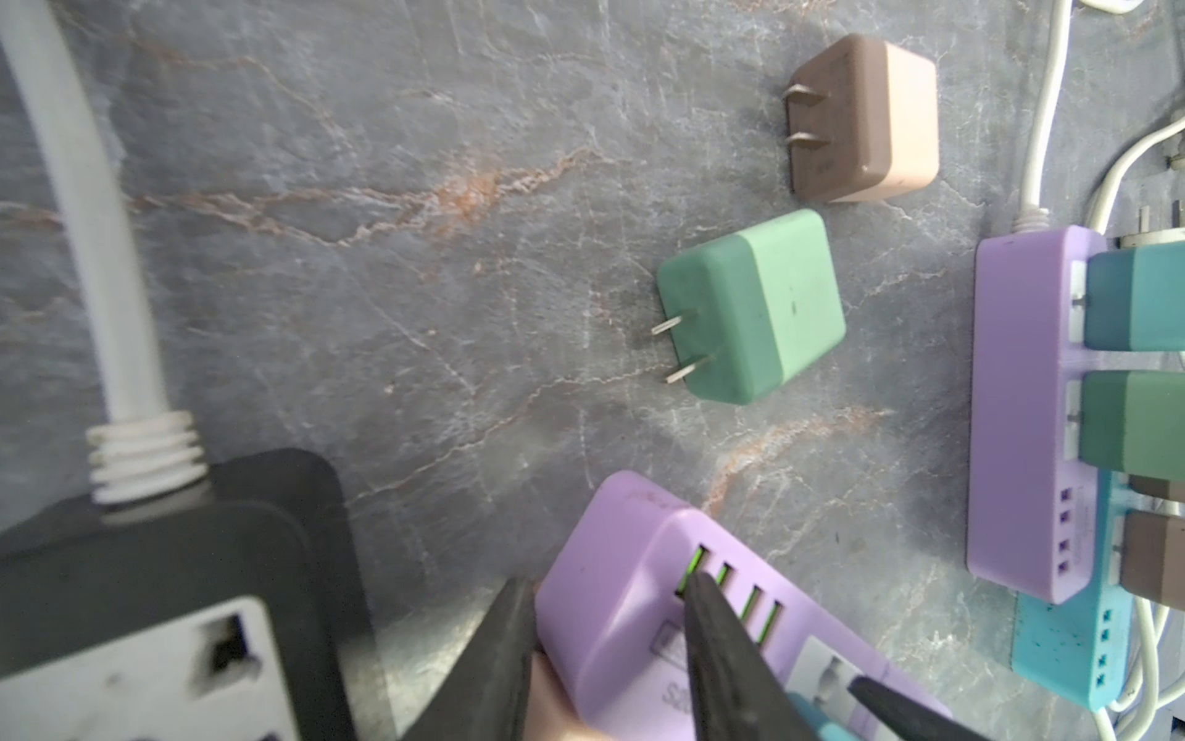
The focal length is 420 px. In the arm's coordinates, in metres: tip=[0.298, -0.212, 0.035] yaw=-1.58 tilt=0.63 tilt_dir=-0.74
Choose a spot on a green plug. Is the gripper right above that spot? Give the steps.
Green plug: at (750, 291)
Spot straight below the gripper: (597, 604)
Error right in the picture ≈ 0.041 m
Error up in the picture ≈ 0.067 m
Picture right, in the arm's axes = (cos(yaw), sin(yaw)) = (cos(-1.58), sin(-1.58)) = (-0.009, -1.000)
Picture up, in the arm's axes = (-sin(yaw), cos(yaw)) = (1.000, -0.009)
Move = error right · picture right + error up · picture up = 0.041 · (-0.009, -1.000) + 0.067 · (1.000, -0.009) = (0.067, -0.042) m
Target = tip + move = (0.298, -0.212) + (0.067, -0.042) = (0.365, -0.254) m
Length of the move = √(0.067² + (-0.042)²) = 0.079 m
Lined up (within 0.02 m)? 0.079 ≥ 0.02, so no
